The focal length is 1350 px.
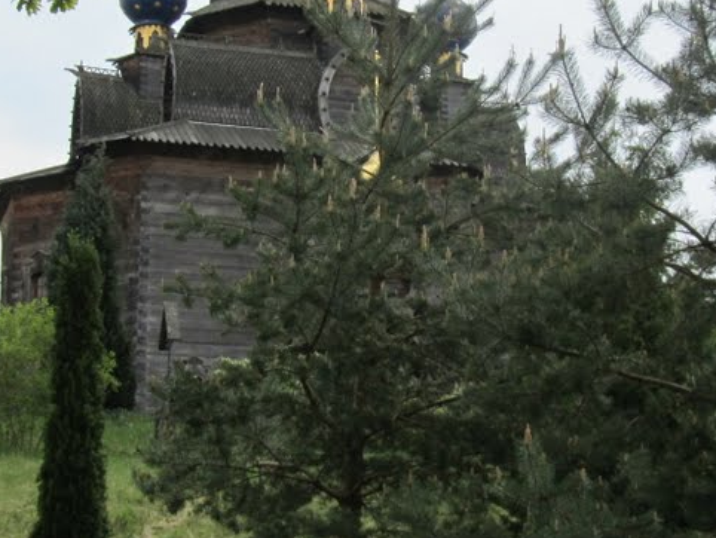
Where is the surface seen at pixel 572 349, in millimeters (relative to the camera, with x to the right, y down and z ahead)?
(1295, 483, 8212)

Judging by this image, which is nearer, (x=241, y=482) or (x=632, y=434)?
(x=632, y=434)

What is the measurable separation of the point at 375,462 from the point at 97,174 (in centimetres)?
1472

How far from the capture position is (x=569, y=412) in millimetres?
8260

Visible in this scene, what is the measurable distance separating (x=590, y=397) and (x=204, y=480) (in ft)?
10.2

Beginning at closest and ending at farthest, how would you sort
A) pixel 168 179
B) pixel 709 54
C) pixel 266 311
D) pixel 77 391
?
pixel 709 54 < pixel 266 311 < pixel 77 391 < pixel 168 179

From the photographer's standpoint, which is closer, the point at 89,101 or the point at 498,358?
the point at 498,358

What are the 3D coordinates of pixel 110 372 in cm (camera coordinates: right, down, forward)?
(-407, 168, 2230)

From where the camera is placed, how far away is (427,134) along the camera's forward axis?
392 inches

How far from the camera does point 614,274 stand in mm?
8007

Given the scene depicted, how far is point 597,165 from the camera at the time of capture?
8166mm

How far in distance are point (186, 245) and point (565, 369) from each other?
56.4 ft

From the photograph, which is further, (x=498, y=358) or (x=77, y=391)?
(x=77, y=391)

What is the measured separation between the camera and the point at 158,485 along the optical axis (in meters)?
9.89

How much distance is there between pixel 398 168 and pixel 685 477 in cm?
333

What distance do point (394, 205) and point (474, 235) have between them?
2.22 feet

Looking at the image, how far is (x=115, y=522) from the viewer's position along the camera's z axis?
15.3 meters

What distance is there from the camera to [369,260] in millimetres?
9366

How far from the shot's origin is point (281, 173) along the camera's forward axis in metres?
9.58

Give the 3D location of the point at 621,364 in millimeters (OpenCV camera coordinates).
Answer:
(1565, 563, 8093)

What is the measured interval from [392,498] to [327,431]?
1222mm

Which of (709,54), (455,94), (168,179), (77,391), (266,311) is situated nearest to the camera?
(709,54)

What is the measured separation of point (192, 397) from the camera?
9.95m
